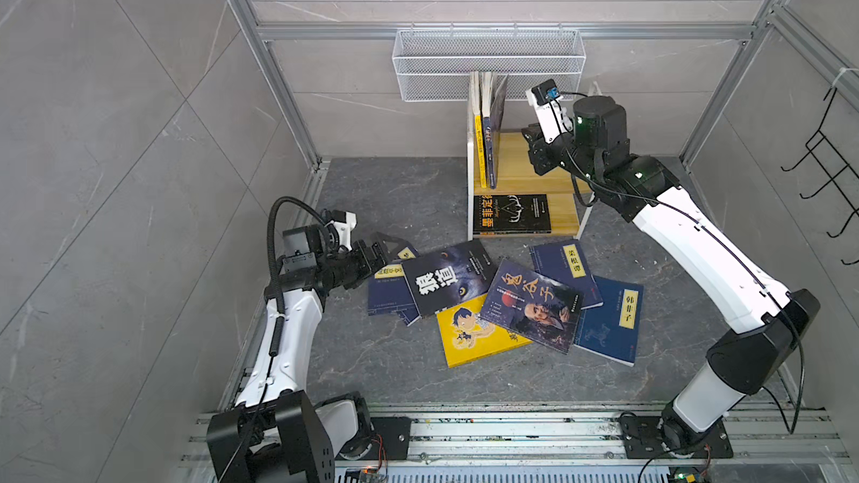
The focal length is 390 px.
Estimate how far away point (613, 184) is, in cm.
51.9
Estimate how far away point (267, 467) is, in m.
0.41
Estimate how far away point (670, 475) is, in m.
0.72
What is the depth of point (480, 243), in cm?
102.1
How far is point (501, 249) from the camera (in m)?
1.03
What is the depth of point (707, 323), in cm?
90.4
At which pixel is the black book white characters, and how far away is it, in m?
(438, 282), 0.927 m
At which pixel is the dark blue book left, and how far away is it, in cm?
(389, 291), 93.2 cm
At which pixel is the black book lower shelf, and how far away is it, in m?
(514, 213), 1.038 m
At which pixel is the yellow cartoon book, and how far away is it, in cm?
(467, 339), 86.1 cm
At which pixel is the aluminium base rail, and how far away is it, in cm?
(540, 448), 74.0 cm
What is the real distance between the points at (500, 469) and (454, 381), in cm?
17.7
